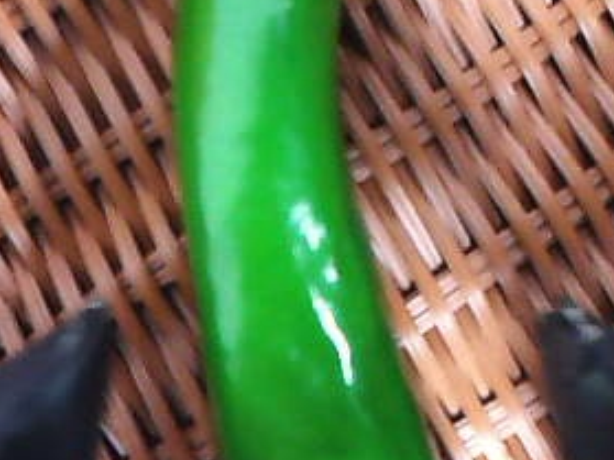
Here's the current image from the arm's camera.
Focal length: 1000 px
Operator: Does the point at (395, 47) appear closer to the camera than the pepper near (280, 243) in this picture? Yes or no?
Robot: No.
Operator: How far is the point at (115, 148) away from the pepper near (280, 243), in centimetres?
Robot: 4.0cm.
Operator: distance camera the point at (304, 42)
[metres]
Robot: 0.124m.
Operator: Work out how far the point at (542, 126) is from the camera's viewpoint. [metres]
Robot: 0.146m.
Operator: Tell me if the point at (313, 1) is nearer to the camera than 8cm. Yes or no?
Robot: No.
